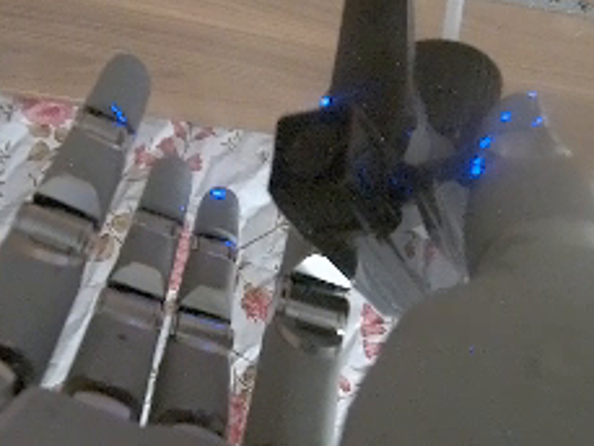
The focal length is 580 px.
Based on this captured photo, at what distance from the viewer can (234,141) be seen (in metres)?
0.66

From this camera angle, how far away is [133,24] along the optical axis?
1.627 feet

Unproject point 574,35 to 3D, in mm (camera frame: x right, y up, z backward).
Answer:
(226, 139, -511)

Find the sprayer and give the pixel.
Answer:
(380, 112)

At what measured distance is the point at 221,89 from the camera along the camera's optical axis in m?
0.59

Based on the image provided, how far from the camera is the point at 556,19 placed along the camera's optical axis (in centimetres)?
49.3

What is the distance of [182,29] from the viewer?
502 mm

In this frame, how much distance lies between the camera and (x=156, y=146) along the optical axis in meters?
0.64

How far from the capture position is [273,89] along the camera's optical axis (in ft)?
1.93

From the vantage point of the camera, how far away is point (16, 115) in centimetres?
60.4
